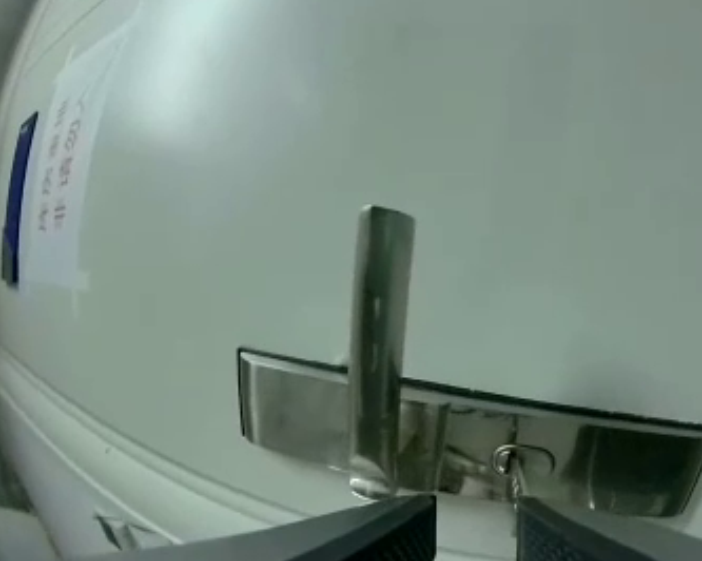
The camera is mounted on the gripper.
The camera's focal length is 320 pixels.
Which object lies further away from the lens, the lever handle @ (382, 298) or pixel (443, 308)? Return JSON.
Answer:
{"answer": "pixel (443, 308)"}
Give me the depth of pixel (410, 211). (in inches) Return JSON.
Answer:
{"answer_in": 7.3}
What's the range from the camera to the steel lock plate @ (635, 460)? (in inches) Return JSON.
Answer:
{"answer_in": 4.6}
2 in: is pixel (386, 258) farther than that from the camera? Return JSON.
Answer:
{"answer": true}
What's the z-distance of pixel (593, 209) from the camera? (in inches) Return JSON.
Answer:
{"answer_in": 5.5}
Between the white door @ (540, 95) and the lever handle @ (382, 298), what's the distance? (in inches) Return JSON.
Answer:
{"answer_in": 5.8}
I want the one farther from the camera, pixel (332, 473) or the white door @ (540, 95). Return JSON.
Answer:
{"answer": "pixel (332, 473)"}
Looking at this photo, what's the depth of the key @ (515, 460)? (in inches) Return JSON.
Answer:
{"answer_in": 5.8}
